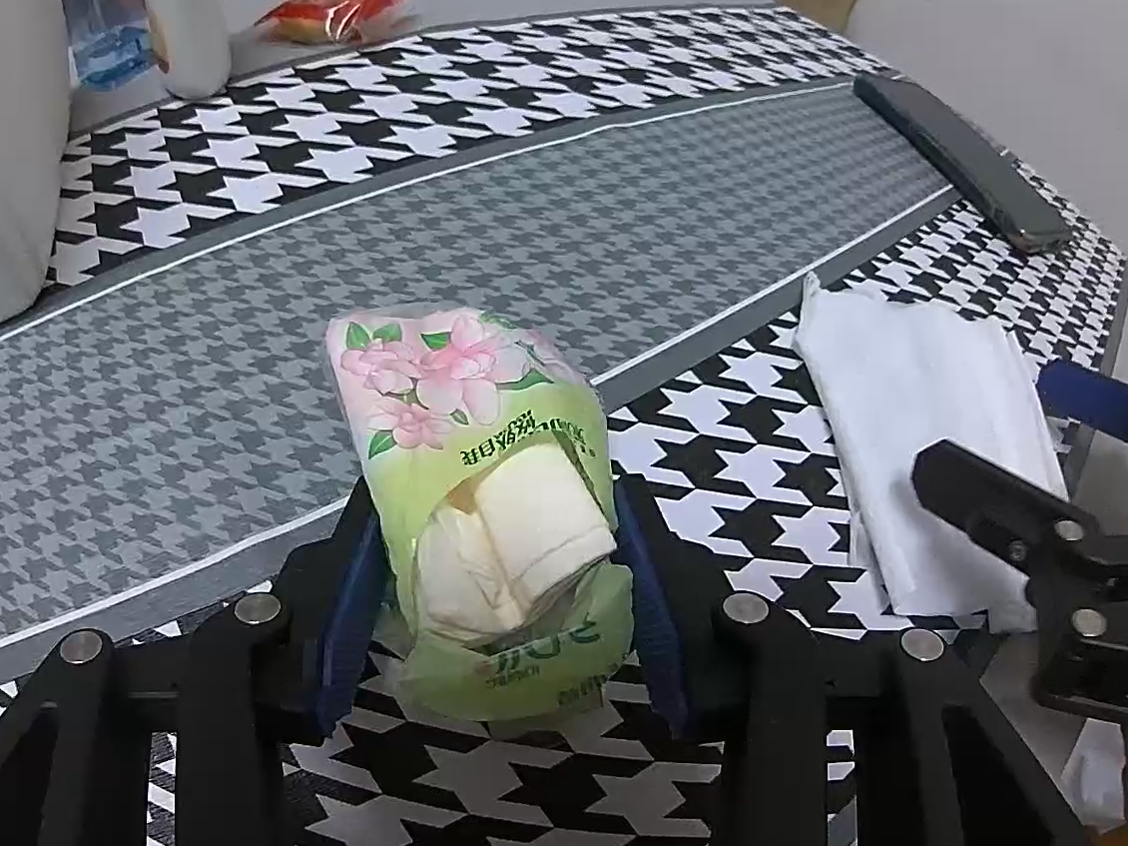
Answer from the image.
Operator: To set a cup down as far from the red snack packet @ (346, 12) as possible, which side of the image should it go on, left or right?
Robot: right
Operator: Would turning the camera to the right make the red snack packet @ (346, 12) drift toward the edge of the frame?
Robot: yes
